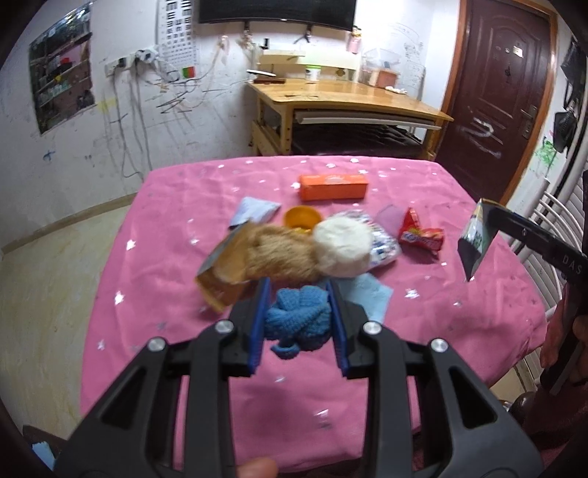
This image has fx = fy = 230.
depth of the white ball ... 175 mm
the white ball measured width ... 49 mm
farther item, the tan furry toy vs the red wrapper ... The red wrapper
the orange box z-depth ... 282 mm
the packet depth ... 121 mm
